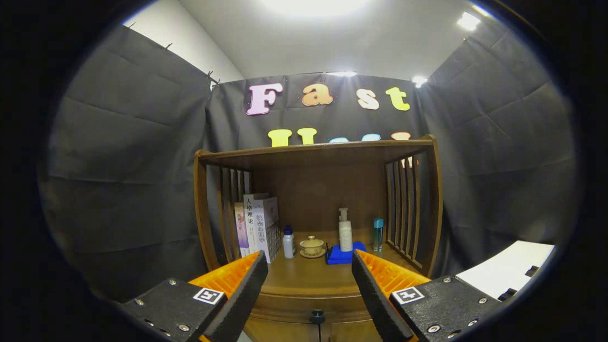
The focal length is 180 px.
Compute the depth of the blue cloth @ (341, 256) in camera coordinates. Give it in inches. 20.4
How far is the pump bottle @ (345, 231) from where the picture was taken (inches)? 22.6
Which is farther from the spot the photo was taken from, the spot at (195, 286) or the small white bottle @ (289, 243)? small white bottle @ (289, 243)
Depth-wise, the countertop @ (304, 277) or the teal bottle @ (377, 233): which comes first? countertop
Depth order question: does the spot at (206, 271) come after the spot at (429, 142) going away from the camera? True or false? true
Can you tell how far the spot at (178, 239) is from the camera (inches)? 29.3
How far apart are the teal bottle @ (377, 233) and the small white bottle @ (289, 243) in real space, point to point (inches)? 12.1
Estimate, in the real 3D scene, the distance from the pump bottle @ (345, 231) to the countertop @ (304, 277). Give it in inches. 9.1
